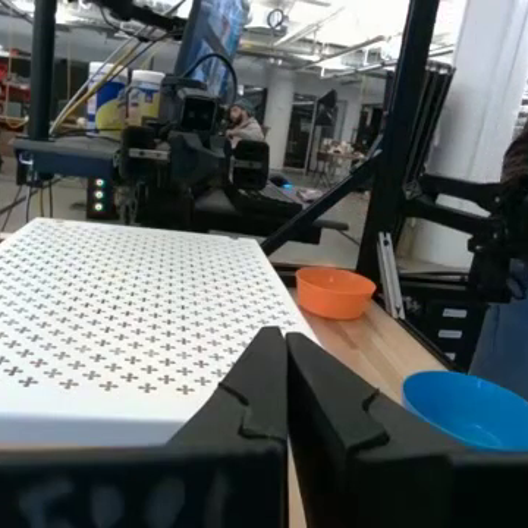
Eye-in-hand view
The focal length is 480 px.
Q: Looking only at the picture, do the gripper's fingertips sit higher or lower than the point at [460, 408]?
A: higher
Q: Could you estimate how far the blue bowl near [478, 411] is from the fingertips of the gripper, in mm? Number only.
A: 413
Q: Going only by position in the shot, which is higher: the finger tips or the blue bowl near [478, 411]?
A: the finger tips
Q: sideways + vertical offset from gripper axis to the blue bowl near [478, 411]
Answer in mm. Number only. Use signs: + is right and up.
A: (209, -223)
